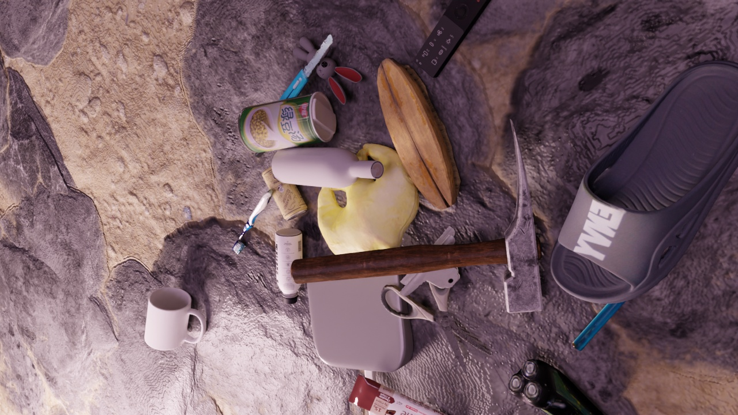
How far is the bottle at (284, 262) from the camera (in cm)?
81.4
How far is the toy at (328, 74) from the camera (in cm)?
70.8
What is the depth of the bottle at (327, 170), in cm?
69.5
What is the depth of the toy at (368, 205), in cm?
70.1
